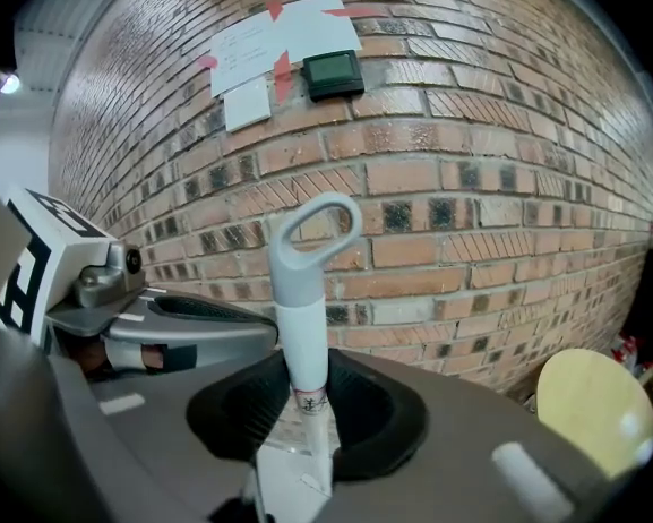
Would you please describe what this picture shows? A gripper with black pads holds a white pole with a grey looped handle in front of a brick wall that has papers taped to it.
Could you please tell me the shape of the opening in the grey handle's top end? A rounded, elongated loop
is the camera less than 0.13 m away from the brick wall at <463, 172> No
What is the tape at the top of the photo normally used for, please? It is normally used to stick things such as paper onto a surface.
